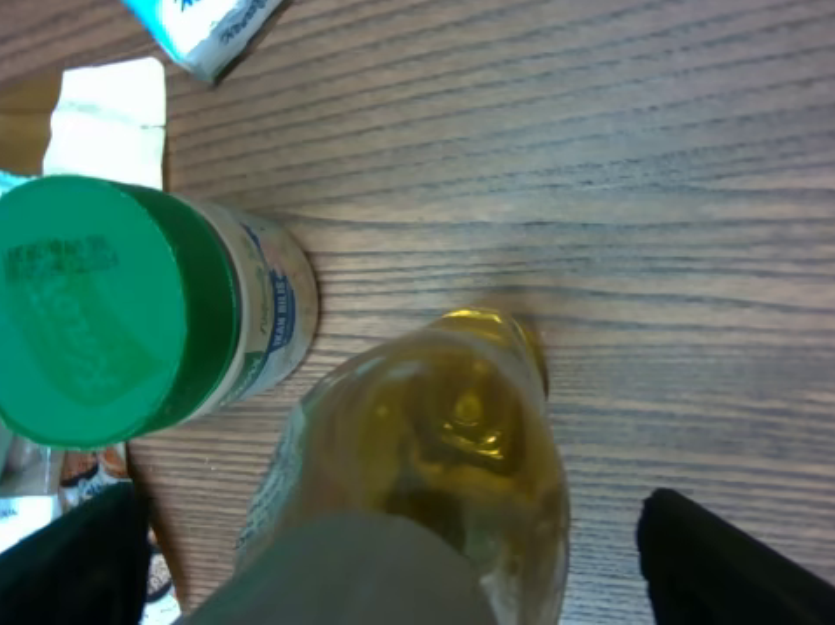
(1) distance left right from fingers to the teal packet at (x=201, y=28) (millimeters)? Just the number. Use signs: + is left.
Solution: +70
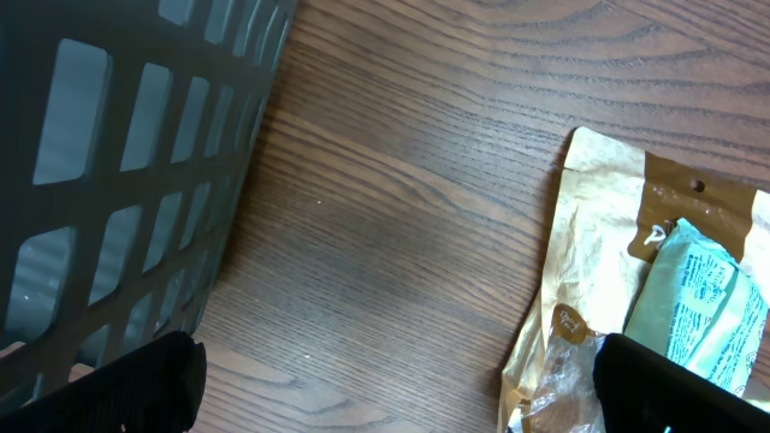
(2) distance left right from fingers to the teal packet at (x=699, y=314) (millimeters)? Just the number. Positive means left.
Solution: -155
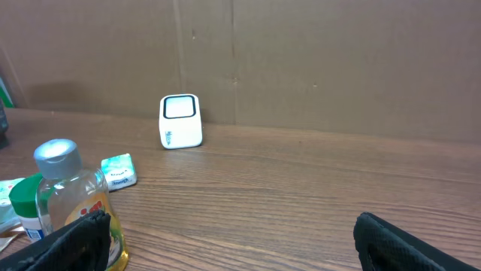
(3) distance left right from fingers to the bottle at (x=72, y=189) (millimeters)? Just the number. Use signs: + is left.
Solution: +148
